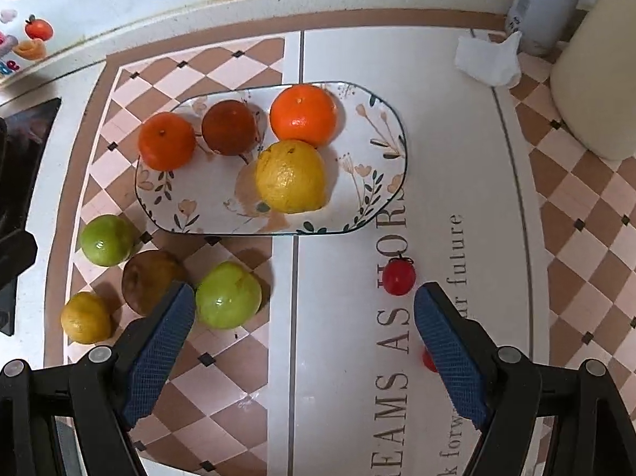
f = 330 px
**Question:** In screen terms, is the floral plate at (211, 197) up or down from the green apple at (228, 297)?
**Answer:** up

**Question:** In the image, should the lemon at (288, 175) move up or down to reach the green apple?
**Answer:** down

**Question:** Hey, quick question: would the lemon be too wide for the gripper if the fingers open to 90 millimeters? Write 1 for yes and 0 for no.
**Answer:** 0

